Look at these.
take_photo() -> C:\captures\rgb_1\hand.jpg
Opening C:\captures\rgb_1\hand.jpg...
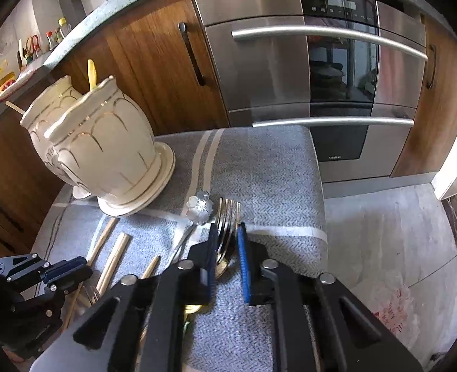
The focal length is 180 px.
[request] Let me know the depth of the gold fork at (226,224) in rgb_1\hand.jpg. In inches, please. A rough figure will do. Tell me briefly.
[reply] 5 in, roughly.
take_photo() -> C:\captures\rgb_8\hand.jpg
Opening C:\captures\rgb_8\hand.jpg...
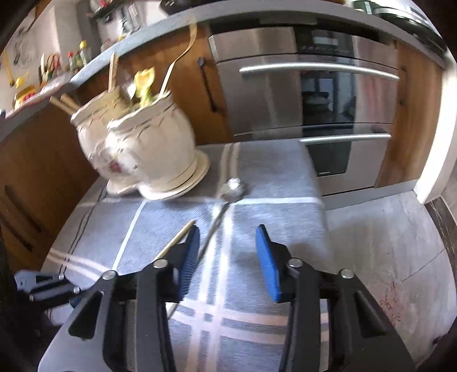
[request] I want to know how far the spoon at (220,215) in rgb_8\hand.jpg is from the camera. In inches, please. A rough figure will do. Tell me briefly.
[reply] Looks like 7 in.
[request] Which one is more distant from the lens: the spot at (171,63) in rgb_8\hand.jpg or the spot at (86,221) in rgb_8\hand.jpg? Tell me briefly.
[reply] the spot at (171,63) in rgb_8\hand.jpg
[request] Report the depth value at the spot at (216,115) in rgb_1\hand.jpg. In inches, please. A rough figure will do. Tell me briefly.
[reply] 17 in or so.
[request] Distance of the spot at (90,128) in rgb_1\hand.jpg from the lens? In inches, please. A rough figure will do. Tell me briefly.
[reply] It's 4 in away.
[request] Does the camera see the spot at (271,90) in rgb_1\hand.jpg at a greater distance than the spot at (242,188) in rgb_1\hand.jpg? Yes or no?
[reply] yes
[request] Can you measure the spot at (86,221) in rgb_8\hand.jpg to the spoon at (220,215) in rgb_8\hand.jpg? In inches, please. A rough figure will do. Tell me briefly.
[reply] 9 in
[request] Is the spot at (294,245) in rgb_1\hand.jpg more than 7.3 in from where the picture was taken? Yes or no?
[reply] no
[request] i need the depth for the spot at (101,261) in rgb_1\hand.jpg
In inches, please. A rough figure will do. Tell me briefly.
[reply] 6 in, roughly.
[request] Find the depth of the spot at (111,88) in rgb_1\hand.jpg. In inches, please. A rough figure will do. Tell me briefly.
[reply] Looks like 4 in.
